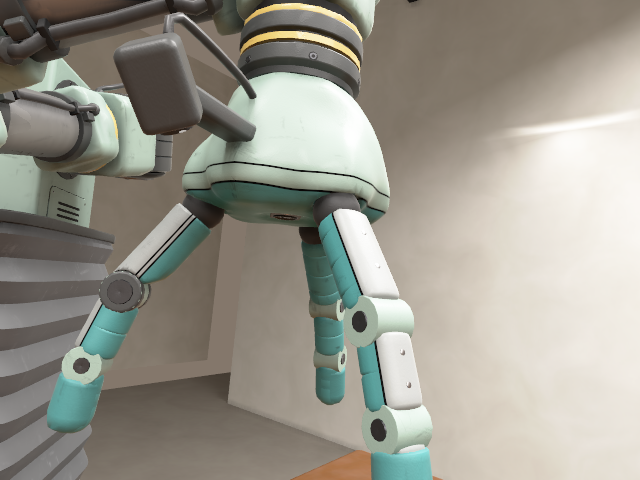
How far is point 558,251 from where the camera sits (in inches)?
98.65

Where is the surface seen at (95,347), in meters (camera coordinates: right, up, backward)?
(-0.094, -0.045, -0.191)

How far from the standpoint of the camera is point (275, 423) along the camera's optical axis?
3513 millimetres

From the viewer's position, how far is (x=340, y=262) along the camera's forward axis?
16.4 cm

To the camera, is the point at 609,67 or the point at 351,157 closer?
the point at 351,157

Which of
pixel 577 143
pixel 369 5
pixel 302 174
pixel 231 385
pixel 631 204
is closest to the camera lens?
pixel 302 174

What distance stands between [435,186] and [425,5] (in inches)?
51.93

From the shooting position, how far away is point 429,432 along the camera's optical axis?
5.65 inches

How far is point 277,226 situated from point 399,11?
1885 mm

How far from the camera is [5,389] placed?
479 mm

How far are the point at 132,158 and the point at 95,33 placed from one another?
1.061ft

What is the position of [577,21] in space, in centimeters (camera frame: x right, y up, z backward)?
(146.6, 124.4, -259.1)

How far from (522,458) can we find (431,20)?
2.82 meters

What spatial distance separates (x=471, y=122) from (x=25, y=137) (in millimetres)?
2874

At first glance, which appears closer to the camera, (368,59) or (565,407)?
(565,407)

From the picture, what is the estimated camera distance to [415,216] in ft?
10.03

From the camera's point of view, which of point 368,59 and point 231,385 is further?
point 231,385

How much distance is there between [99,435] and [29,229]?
9.805 feet

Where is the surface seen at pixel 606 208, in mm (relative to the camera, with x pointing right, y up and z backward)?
(1506, 166, -2392)

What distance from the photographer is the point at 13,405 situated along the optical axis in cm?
49.0

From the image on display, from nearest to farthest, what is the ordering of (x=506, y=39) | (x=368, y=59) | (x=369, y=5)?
(x=369, y=5), (x=506, y=39), (x=368, y=59)

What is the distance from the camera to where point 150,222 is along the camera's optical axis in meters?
5.01

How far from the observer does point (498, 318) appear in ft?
8.71
